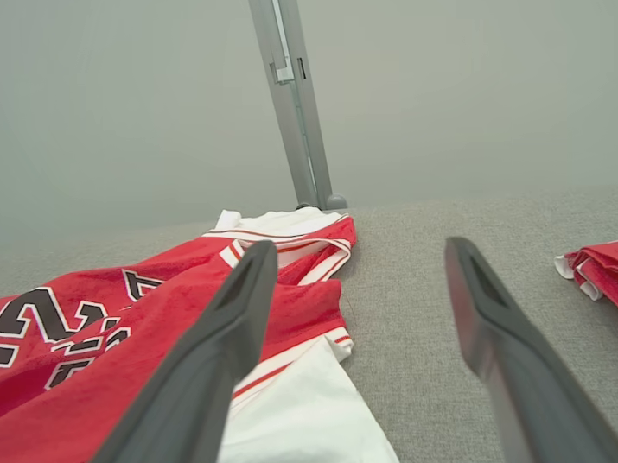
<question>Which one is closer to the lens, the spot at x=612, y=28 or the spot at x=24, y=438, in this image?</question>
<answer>spot at x=24, y=438</answer>
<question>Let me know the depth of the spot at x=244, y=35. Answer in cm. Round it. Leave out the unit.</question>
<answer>71</answer>
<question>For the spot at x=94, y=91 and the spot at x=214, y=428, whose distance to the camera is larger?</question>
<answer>spot at x=94, y=91</answer>
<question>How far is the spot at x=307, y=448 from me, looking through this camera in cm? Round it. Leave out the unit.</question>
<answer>22</answer>
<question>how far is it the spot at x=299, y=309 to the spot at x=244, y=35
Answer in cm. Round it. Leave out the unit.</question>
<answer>57</answer>
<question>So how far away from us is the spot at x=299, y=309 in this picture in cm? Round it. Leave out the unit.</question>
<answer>29</answer>
